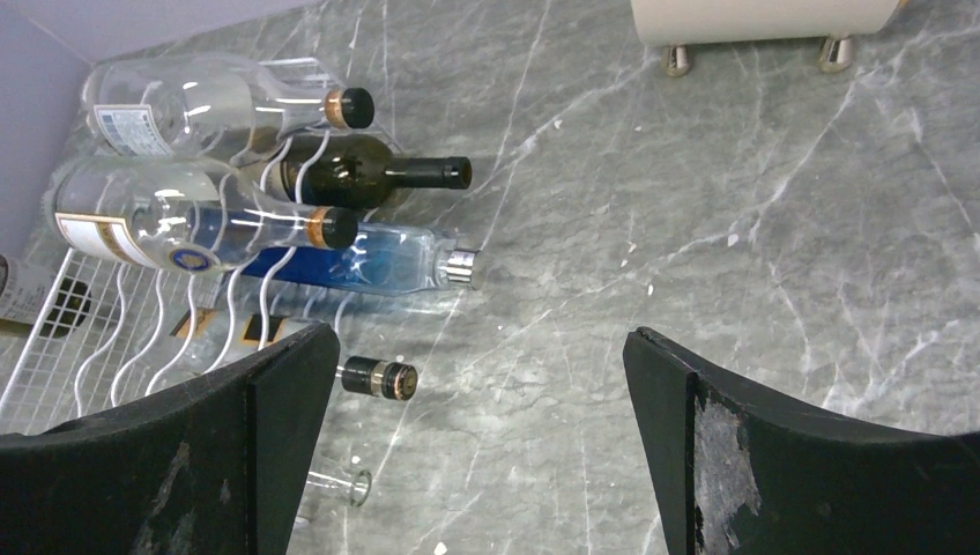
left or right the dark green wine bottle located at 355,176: left
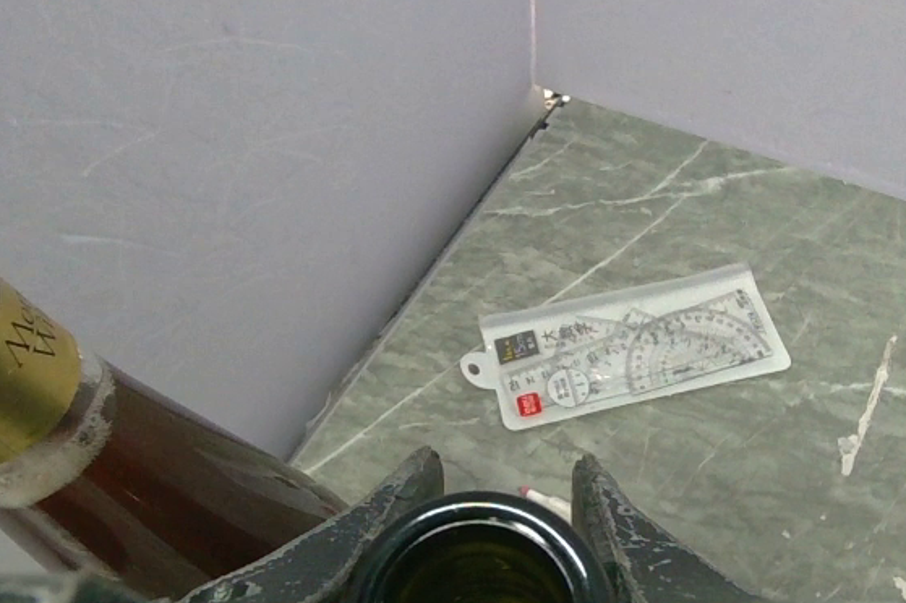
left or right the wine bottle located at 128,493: left
